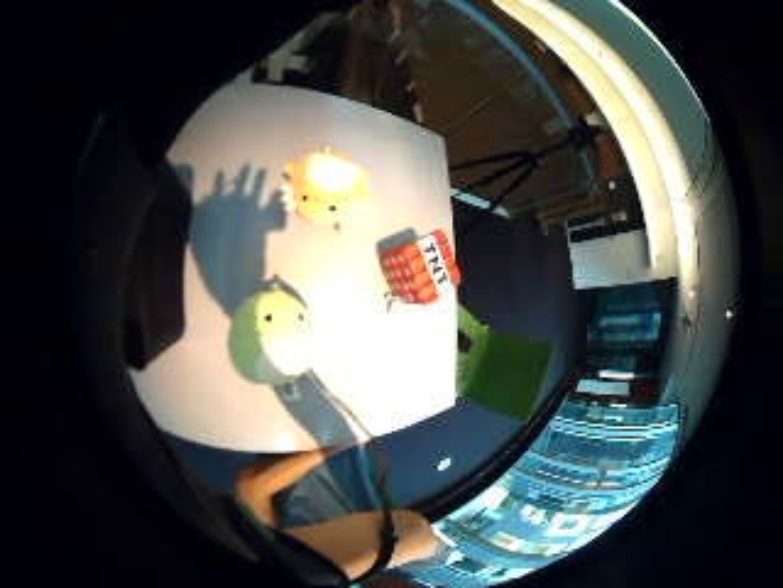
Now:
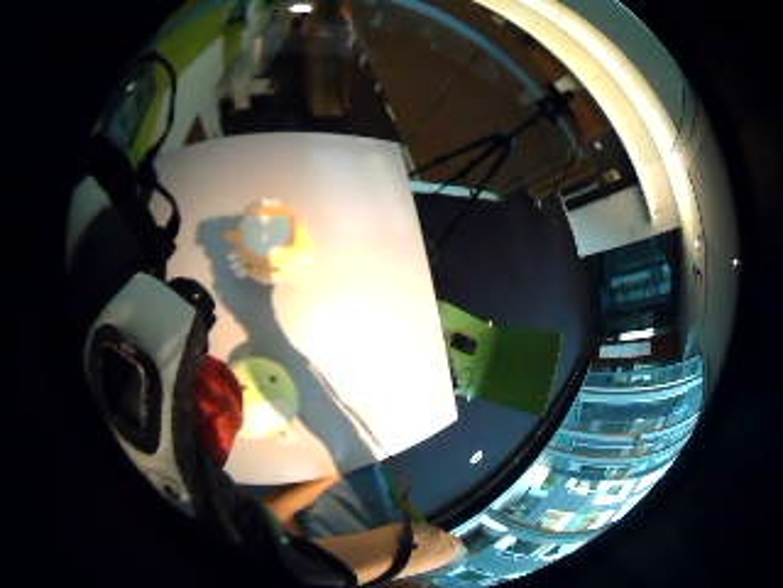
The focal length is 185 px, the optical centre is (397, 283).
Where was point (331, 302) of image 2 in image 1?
[368, 256]
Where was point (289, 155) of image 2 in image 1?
[351, 118]
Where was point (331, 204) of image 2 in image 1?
[382, 170]
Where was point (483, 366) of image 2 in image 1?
[476, 365]
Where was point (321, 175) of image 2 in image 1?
[377, 143]
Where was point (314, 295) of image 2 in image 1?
[353, 245]
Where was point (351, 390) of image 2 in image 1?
[368, 349]
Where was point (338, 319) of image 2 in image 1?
[371, 274]
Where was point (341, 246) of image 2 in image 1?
[385, 208]
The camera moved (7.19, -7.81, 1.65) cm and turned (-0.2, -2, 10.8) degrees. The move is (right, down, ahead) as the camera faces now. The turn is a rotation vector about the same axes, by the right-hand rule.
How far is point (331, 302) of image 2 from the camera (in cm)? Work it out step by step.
In image 1: (368, 256)
Lens distortion: small
Without the rotation = (368, 256) rotated by (0.2, 2, -10.8) degrees = (370, 261)
Parallax in y = 261 - 302 = -41 px
Pixels from centre = 261 - 283 = -22 px
Depth = (focal length * move down - pixels from centre * move ahead) / parallax = (185 * (-7.81) - (-22) * 1.65) / (-41) = (-1444.85 - (-36.3)) / (-41) = -1408.55 / (-41) = 34.4 cm
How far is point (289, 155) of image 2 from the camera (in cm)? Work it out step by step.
In image 1: (351, 118)
Lens distortion: too large to triangulate
Depth ~ 31.8 cm
